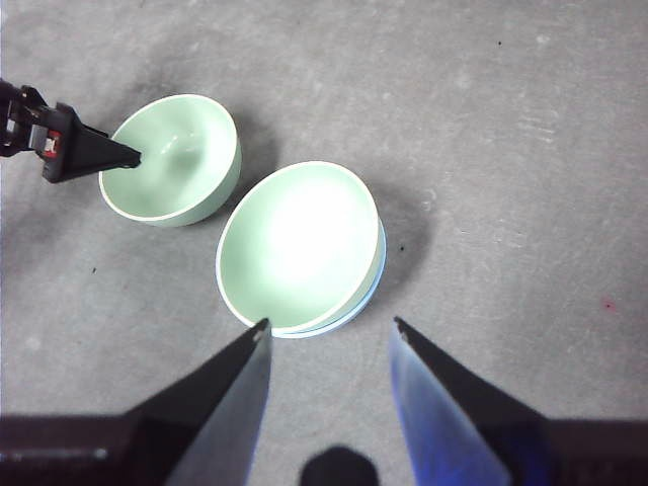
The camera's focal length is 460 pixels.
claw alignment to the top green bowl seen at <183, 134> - left 152 mm; up 5 mm
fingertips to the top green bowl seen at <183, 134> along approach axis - 366 mm
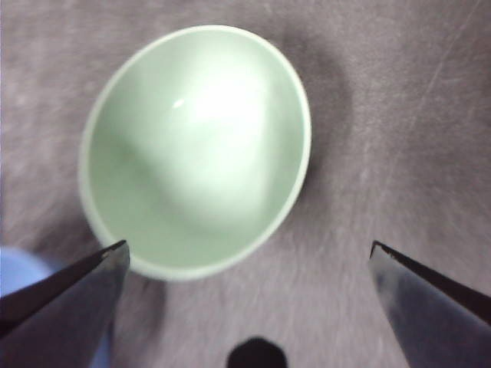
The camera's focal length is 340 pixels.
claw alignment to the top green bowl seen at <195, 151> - left 40 mm; up 5 mm
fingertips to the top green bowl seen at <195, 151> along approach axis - 122 mm
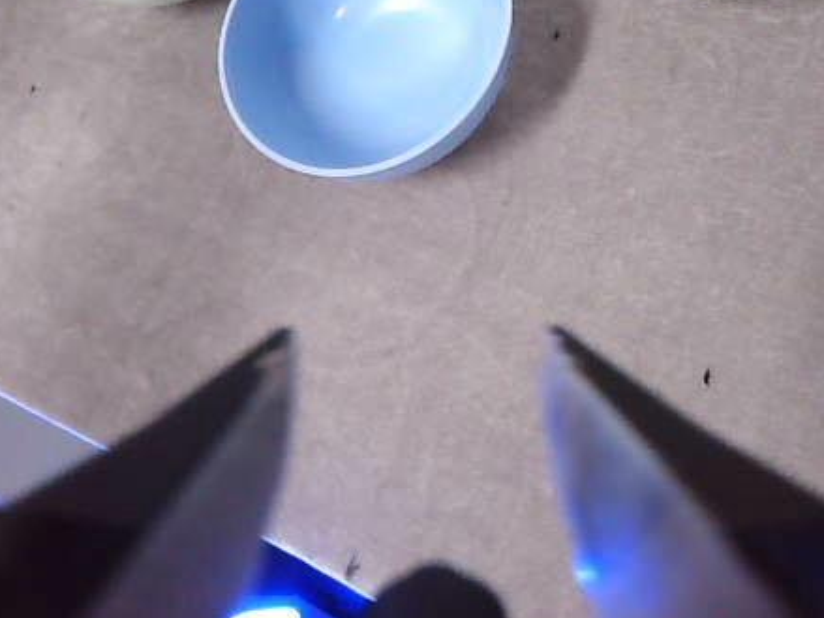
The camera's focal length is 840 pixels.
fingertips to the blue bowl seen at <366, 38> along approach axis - 305 mm
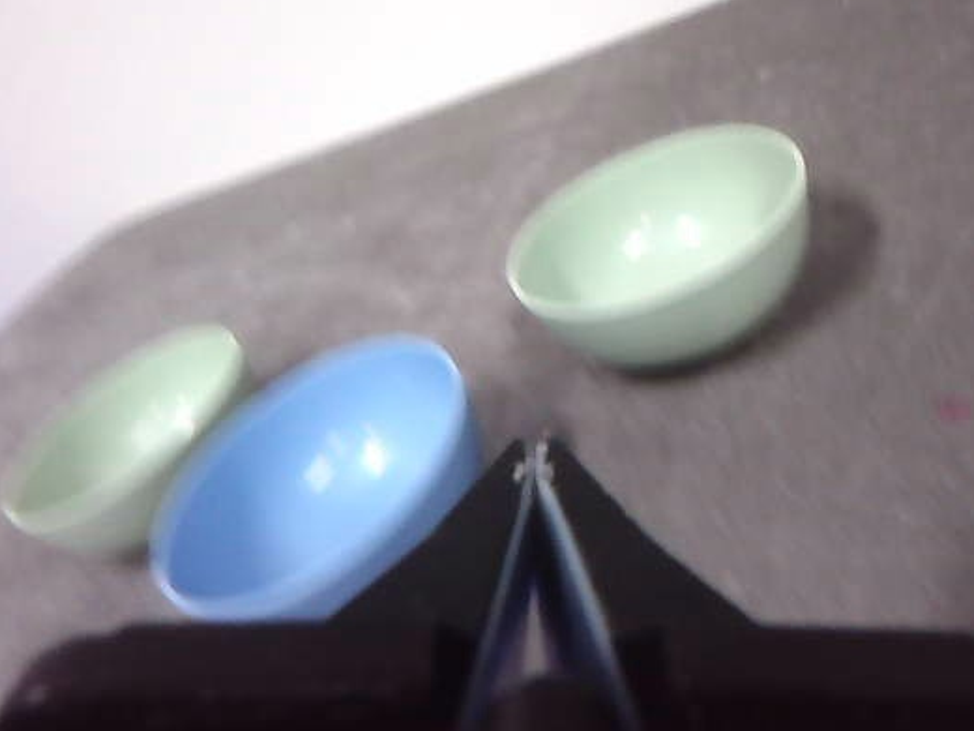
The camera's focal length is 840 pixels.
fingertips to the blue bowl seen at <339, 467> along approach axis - 223 mm
